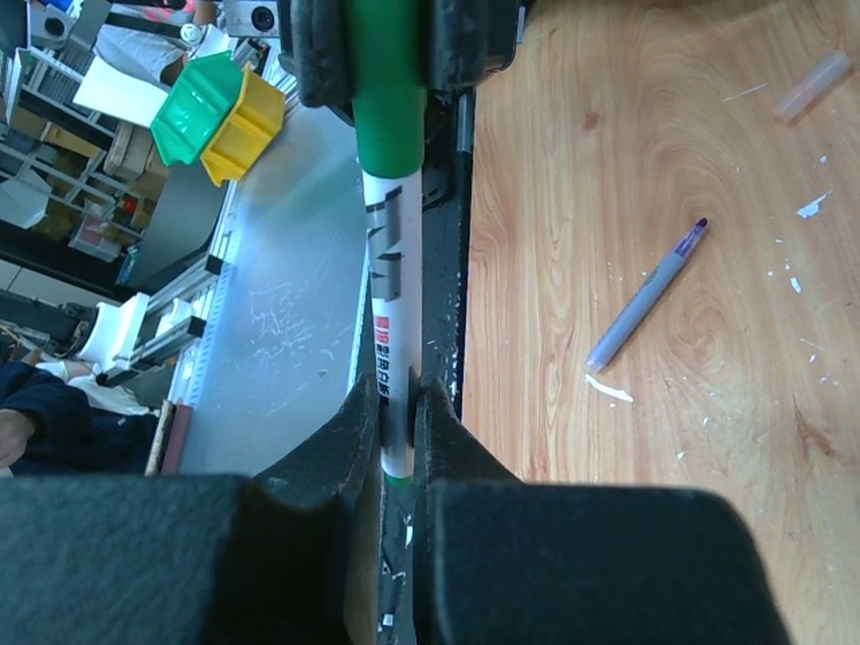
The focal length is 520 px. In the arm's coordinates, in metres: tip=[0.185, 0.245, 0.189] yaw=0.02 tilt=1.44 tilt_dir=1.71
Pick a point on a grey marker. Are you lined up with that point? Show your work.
Grey marker: at (676, 258)
Going straight down, the gripper lands at: (647, 490)
Gap right in the picture ≈ 0.045 m
Gap up in the picture ≈ 0.118 m
Picture right, in the arm's axes = (cos(yaw), sin(yaw)) = (cos(0.02), sin(0.02)) = (1.000, 0.020)
Picture up, in the arm's axes = (-sin(yaw), cos(yaw)) = (-0.020, 1.000)
Move = gap right · picture right + gap up · picture up = 0.045 · (1.000, 0.020) + 0.118 · (-0.020, 1.000) = (0.043, 0.119) m
Goal = tip + move = (0.185, 0.245) + (0.043, 0.119) = (0.228, 0.364) m
Distance to move = √(0.043² + 0.119²) = 0.127 m
Lined up (within 0.02 m)? 0.127 ≥ 0.02, so no
